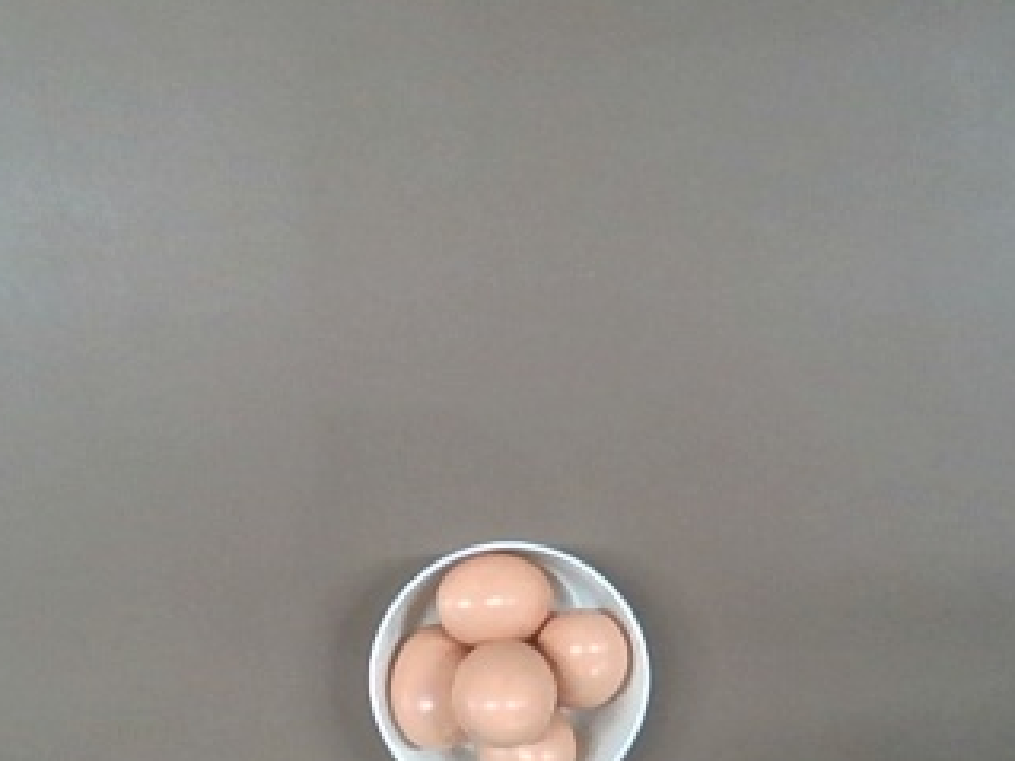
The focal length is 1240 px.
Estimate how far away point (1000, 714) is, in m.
0.568
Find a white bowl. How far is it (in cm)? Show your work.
Location: (609, 730)
Endpoints: (370, 678), (650, 678)
Size in the image = 650 - 370 = 280 px
Physical size ≈ 12.0 cm
Distance from the camera = focal length × physical size / size in the image = 1240 × 12.0 / 280 = 53.1 cm
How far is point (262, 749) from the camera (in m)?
0.579
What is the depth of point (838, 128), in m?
0.532
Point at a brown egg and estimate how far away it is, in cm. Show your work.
Location: (501, 692)
Endpoints: (504, 641), (504, 746)
Size in the image = 746 - 641 = 105 px
Physical size ≈ 4.3 cm
Distance from the camera = focal length × physical size / size in the image = 1240 × 4.3 / 105 = 50.8 cm
